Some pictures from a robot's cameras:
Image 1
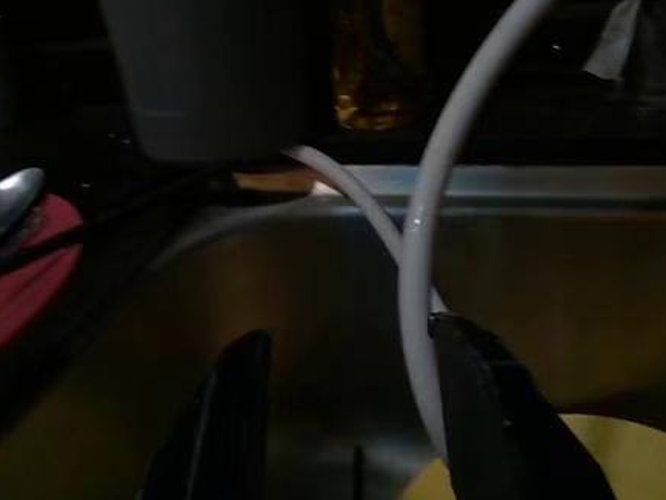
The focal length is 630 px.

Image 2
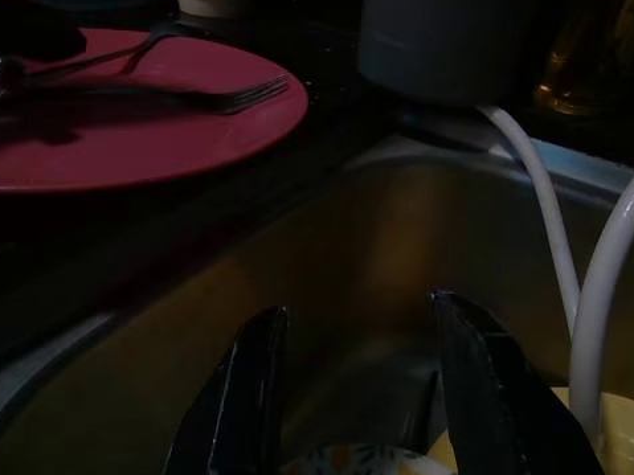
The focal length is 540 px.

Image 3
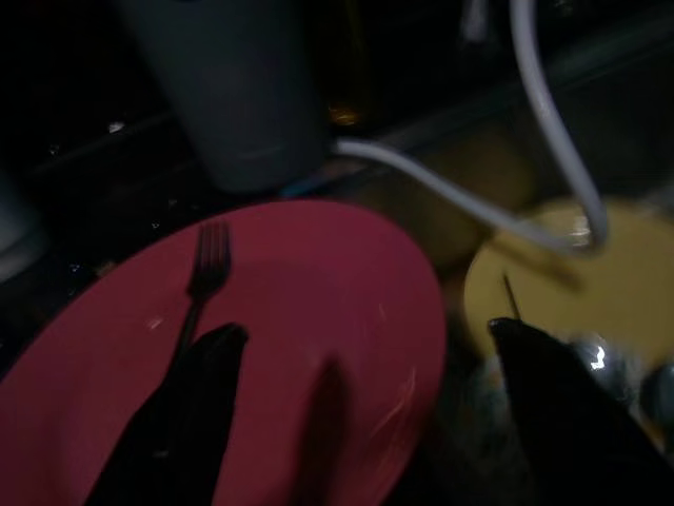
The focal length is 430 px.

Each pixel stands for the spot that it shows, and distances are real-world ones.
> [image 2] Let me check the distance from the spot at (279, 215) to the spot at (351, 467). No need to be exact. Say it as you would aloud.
seventeen centimetres
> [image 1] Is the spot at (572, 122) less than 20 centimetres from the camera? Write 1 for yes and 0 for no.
0
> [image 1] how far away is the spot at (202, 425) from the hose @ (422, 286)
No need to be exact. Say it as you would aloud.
fourteen centimetres
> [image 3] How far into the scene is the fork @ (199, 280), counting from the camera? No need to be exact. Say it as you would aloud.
twenty-three centimetres
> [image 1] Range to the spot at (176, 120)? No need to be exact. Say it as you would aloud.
thirty-three centimetres
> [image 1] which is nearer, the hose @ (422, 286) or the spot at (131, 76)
the hose @ (422, 286)
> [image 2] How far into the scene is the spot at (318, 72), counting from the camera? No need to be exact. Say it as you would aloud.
thirty-six centimetres
